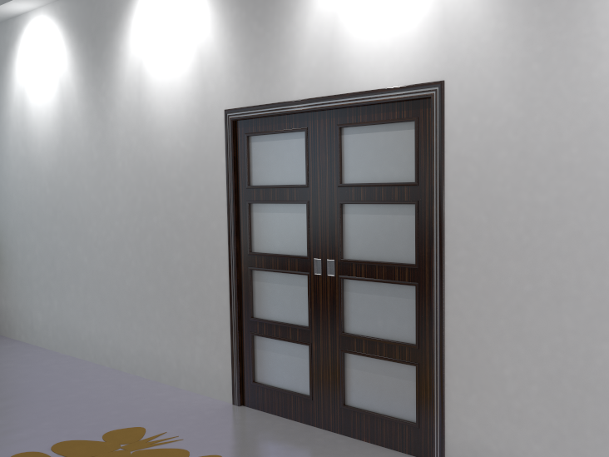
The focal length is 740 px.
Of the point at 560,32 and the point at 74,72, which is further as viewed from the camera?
the point at 74,72

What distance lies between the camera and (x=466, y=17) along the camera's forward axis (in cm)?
374

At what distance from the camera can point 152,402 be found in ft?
17.3

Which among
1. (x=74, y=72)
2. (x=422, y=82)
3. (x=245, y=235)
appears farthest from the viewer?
(x=74, y=72)

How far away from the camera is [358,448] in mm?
4273

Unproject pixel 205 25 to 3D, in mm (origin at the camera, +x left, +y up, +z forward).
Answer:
(685, 1408, 5163)

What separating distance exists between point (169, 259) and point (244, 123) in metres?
1.30

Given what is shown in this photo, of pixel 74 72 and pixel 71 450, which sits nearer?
pixel 71 450

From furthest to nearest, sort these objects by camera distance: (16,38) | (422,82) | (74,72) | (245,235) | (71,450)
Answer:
(16,38) → (74,72) → (245,235) → (71,450) → (422,82)

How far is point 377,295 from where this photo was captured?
14.0 ft

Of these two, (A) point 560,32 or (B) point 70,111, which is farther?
(B) point 70,111

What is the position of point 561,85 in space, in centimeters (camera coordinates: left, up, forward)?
(-118, 66, 342)

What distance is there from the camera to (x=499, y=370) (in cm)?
371

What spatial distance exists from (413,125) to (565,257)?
1106mm

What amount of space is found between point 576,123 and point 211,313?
115 inches

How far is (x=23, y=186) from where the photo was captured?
725 cm

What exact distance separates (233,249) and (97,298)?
1917mm

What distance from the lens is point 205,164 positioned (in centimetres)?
525

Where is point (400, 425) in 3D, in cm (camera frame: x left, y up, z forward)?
(-55, -113, 419)

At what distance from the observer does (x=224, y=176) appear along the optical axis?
5117 millimetres

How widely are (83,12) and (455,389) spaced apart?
14.6ft

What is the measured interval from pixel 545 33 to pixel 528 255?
1040 mm

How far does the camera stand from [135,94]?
5.81m
